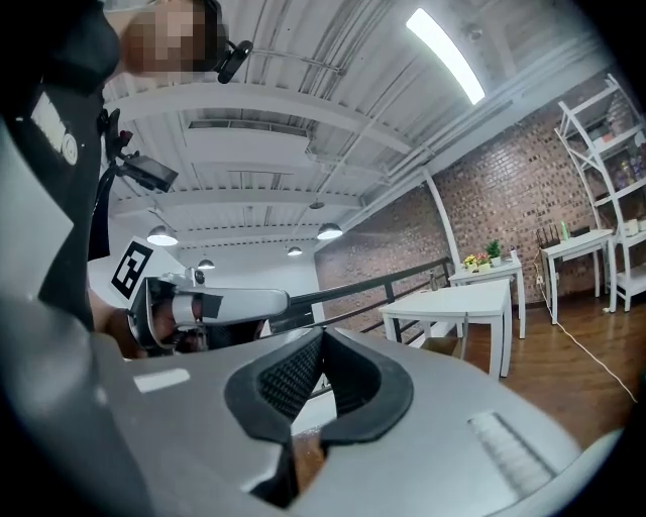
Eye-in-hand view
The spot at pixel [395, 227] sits 3862 millimeters from the camera.
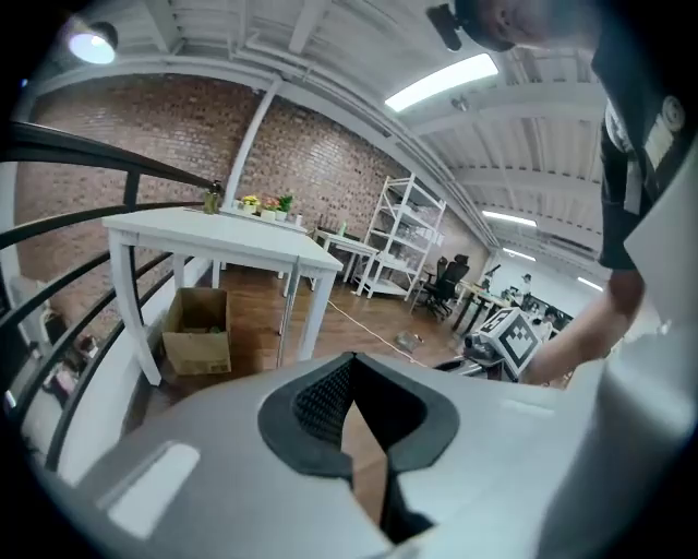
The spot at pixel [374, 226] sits 2482 millimeters from the camera.
